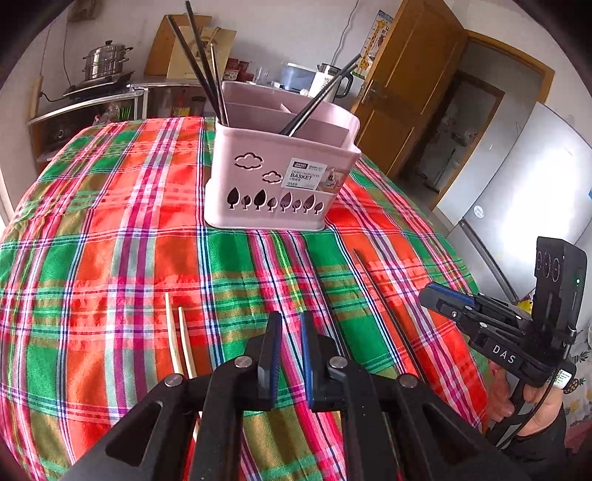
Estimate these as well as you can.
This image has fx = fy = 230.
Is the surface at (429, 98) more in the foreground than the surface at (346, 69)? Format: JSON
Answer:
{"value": false}
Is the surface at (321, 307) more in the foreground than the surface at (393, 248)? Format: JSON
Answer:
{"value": true}
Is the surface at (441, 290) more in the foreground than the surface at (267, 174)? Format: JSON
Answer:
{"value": true}
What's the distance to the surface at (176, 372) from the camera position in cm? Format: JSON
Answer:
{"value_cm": 12.9}
